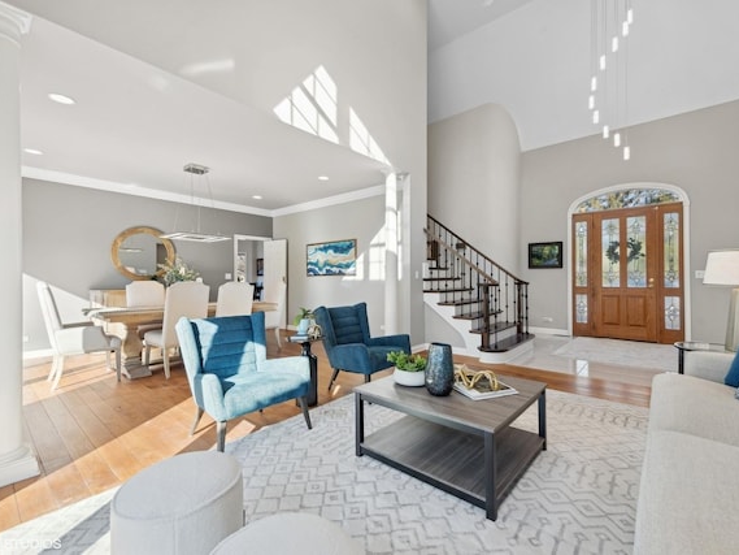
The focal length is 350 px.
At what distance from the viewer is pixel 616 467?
6.97ft

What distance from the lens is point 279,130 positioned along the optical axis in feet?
12.0

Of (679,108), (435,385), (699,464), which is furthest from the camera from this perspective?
(679,108)

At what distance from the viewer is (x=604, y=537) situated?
1.57 meters

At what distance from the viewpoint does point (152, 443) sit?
97.7 inches

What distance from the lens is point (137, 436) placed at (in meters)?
2.60

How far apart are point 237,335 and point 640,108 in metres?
6.98

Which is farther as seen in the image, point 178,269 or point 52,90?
point 178,269

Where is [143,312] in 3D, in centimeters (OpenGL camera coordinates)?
(-264, -41, -404)

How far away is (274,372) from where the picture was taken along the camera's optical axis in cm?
271

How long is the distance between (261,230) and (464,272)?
4.58m

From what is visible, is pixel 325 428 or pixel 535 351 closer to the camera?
pixel 325 428

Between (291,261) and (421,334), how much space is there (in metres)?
3.60

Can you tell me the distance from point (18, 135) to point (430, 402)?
9.67ft

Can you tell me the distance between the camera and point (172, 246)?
21.1 feet

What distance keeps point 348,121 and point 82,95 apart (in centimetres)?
256

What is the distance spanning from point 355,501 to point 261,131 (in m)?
3.49

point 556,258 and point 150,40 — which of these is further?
point 556,258

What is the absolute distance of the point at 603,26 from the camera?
16.4 feet

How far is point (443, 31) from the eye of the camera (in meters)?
5.99

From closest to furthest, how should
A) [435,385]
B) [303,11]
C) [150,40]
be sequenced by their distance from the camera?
[435,385] → [150,40] → [303,11]

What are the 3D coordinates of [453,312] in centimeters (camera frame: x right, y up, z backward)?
(126, -53, -517)

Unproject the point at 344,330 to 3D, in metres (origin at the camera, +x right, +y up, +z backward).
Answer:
(-0.26, -0.57, -3.67)
